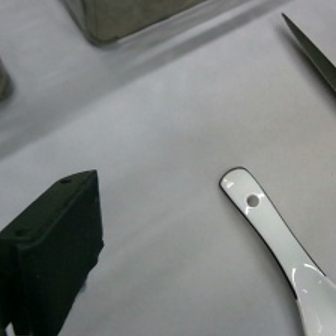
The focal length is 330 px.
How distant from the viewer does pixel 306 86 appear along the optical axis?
197 millimetres

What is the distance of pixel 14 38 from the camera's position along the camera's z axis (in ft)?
0.576

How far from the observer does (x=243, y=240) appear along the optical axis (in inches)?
6.47

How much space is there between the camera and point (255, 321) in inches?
6.08

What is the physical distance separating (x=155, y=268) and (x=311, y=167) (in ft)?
0.341

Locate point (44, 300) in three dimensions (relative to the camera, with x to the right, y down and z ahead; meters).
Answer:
(-0.025, 0.027, 0.068)

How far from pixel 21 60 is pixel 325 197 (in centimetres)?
17.9

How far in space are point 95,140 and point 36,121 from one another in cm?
2.9

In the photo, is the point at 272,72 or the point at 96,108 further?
the point at 272,72

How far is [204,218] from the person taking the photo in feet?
0.541

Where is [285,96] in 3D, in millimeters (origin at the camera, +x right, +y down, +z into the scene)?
(72, -43, 192)

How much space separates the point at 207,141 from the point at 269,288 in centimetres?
8.2

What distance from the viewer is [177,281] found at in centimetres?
15.5

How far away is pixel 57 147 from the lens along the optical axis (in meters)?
0.163

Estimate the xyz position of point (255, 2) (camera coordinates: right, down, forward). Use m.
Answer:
(0.058, -0.109, 0.208)

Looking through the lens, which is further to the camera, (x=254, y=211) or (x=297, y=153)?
(x=297, y=153)

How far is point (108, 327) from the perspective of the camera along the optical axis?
0.145m

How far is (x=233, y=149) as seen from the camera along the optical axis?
0.582ft

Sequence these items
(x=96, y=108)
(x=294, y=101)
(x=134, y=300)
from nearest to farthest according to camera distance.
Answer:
(x=134, y=300) → (x=96, y=108) → (x=294, y=101)

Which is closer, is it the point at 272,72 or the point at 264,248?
the point at 264,248

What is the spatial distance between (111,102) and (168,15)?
0.210 feet

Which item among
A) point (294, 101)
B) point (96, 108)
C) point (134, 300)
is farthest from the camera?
point (294, 101)

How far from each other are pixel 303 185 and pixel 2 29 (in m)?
0.182
